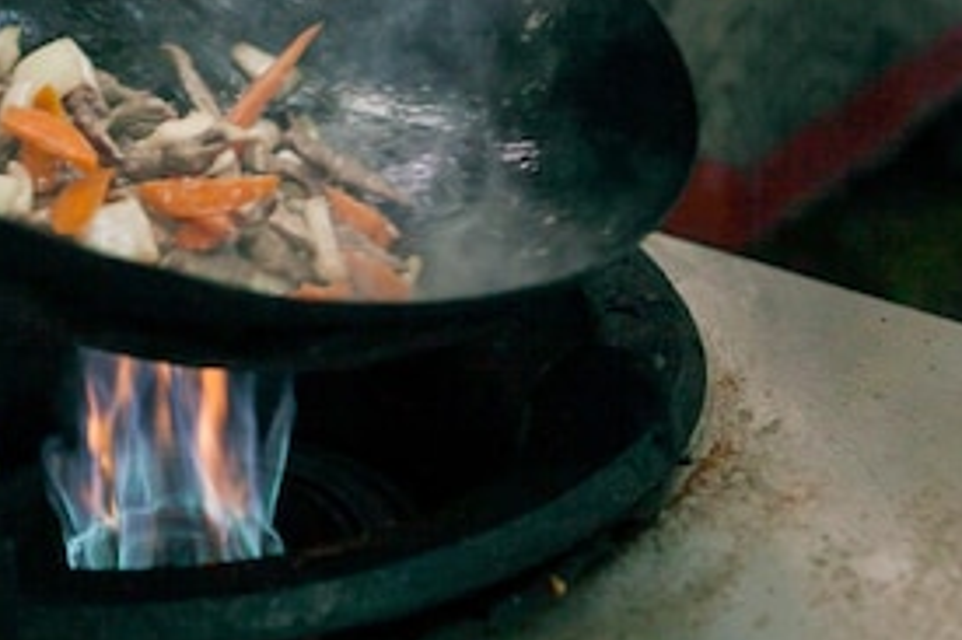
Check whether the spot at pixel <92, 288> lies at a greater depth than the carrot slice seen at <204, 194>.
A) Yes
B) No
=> B
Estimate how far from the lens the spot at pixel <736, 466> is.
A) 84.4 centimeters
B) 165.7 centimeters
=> A
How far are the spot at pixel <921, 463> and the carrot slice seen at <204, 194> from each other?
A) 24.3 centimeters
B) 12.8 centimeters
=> A
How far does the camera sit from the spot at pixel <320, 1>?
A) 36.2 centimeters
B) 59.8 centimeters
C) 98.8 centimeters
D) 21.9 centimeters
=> C
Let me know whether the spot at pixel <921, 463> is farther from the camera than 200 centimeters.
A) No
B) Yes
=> A
